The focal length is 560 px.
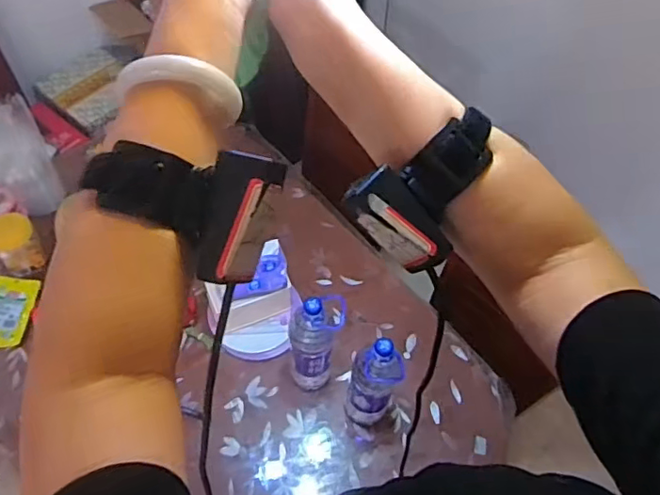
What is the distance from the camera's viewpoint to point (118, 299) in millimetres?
273

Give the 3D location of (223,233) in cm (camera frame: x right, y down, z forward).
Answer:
(-5.5, -0.7, 28.5)

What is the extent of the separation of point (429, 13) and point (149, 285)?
194.6cm

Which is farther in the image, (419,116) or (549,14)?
(549,14)

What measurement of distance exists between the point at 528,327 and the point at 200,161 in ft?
0.721

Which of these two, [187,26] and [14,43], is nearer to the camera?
[187,26]

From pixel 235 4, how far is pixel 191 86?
6.1 cm

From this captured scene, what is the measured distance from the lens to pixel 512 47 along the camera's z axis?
1.841m

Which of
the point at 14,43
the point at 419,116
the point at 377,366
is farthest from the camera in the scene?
the point at 14,43

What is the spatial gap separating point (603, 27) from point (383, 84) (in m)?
1.615

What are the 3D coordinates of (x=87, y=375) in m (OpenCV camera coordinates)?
(-0.112, 0.059, 0.258)

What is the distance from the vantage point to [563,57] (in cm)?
173.7

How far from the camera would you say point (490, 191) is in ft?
1.078

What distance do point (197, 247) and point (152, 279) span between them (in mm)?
29

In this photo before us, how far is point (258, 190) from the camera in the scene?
281 millimetres

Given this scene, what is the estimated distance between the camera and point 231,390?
1.151m

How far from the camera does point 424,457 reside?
1.164 m

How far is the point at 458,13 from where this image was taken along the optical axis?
74.52 inches

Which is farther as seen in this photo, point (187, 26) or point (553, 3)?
point (553, 3)

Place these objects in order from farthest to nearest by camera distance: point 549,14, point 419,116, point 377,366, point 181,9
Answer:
point 549,14 → point 377,366 → point 419,116 → point 181,9

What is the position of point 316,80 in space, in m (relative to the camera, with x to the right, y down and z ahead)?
(-0.009, -0.109, 0.360)

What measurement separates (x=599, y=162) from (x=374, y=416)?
116.6cm

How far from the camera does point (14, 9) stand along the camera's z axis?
150.8 centimetres
